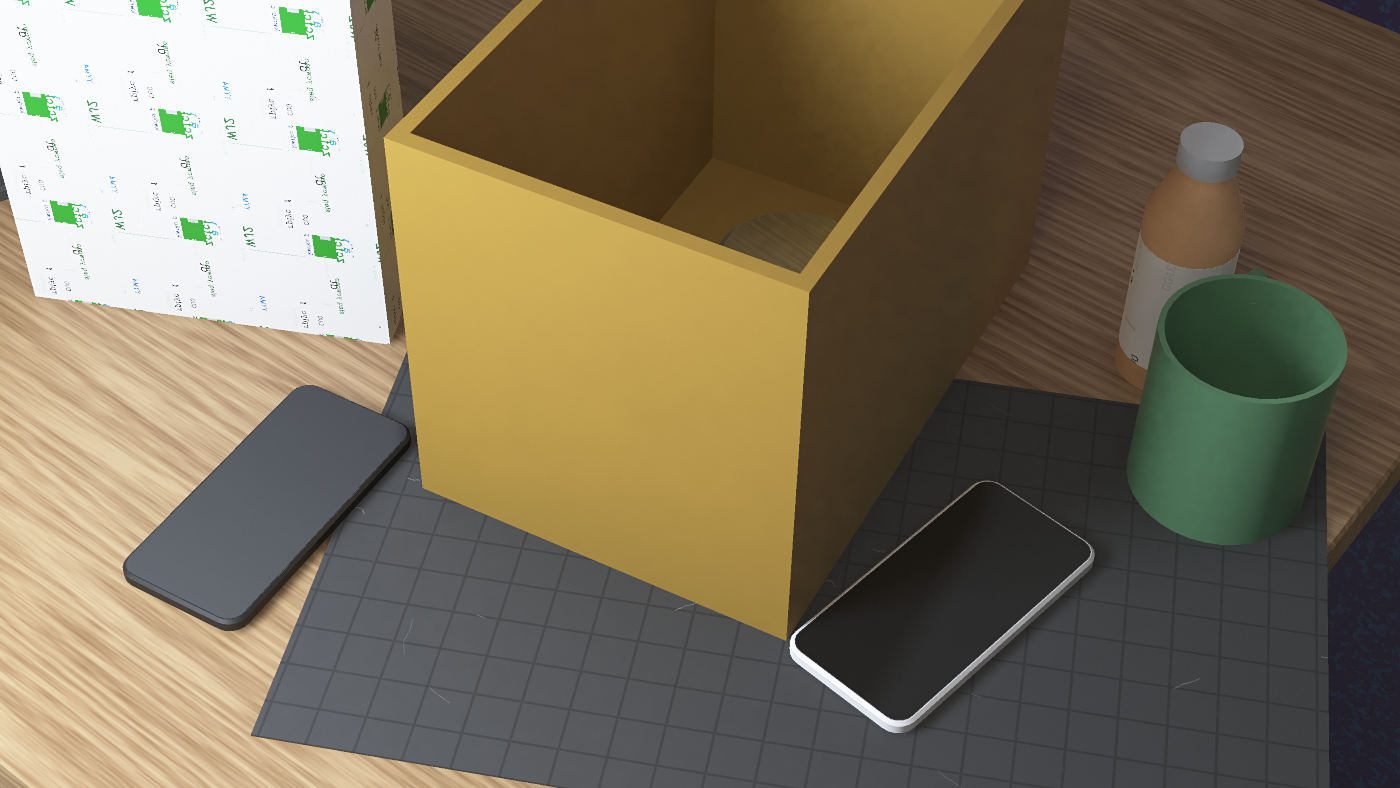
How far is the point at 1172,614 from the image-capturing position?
104.7 cm

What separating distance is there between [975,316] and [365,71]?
33.5 centimetres

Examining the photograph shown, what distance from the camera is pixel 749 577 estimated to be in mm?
1015

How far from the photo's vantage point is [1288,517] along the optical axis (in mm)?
1081

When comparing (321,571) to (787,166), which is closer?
(321,571)

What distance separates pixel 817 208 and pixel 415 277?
322mm

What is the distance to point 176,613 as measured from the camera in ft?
3.416

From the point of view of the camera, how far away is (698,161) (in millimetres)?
1258

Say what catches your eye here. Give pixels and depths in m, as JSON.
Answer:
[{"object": "phone", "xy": [267, 507], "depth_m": 1.076}]

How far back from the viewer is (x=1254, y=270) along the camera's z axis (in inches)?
43.09

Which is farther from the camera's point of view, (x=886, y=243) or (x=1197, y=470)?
(x=1197, y=470)

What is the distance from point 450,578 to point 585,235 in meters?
0.218

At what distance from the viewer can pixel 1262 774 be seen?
0.984 metres

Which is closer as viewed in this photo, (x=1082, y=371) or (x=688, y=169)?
(x=1082, y=371)

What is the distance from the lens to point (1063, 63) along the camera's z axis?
1350 mm

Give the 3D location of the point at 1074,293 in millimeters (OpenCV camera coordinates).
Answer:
(203, -54, 1205)

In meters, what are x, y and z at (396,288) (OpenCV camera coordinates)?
(-0.159, -0.055, 1.166)

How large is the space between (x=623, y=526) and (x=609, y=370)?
100 millimetres
